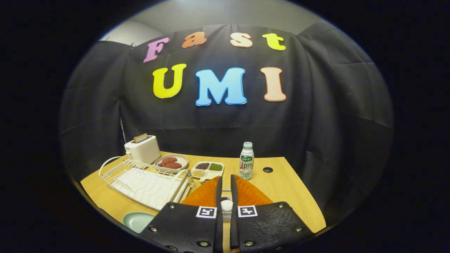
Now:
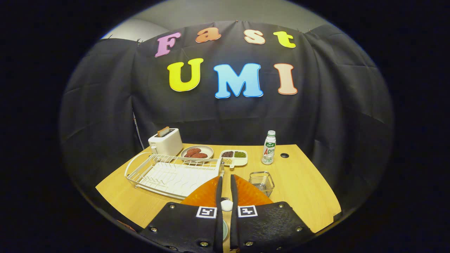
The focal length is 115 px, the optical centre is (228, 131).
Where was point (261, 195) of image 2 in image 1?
on the gripper
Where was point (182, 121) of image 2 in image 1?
[163, 128]
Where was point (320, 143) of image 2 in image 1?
[313, 155]
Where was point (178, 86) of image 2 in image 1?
[161, 92]
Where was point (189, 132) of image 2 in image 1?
[169, 140]
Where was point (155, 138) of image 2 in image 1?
[130, 143]
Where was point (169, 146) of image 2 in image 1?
[143, 152]
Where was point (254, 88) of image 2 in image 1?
[237, 94]
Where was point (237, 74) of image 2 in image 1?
[220, 80]
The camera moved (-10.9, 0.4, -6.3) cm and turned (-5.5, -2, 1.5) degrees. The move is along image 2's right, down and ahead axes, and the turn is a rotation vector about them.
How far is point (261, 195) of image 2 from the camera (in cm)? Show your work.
Match in image 1: it moves with the camera, so can't triangulate
Depth ~ 8.6 cm
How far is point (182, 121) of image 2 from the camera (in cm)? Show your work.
Match in image 1: (163, 128)
Lens distortion: too large to triangulate
Depth ~ 86.3 cm
